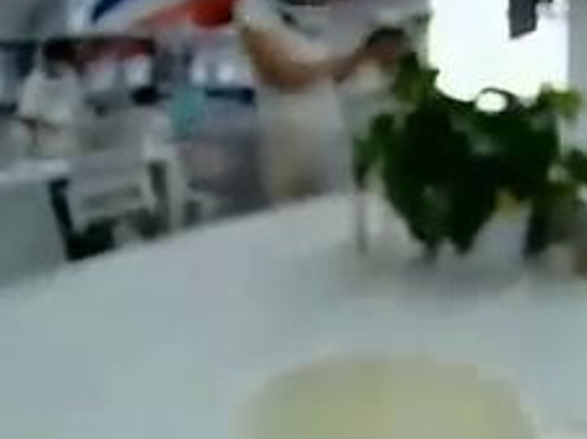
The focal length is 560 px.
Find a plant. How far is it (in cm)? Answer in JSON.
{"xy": [458, 162], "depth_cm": 75.6}
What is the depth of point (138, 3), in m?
5.568
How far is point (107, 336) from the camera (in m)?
0.658
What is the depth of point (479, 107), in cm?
76.9
